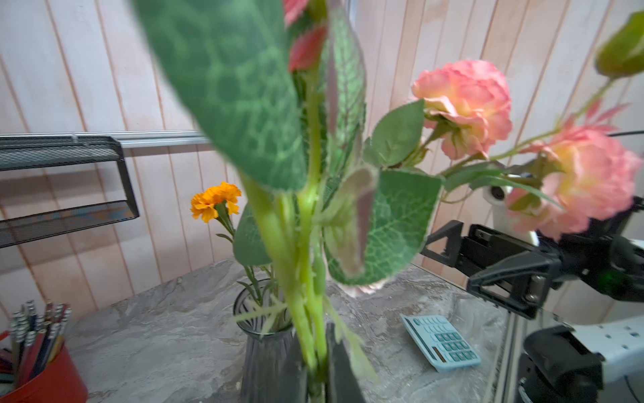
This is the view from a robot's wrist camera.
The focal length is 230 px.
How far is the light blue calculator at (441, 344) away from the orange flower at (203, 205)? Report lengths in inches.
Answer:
20.9 in
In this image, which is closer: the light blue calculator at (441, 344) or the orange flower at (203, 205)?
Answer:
the orange flower
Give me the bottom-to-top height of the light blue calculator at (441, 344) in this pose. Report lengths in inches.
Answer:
1.2 in
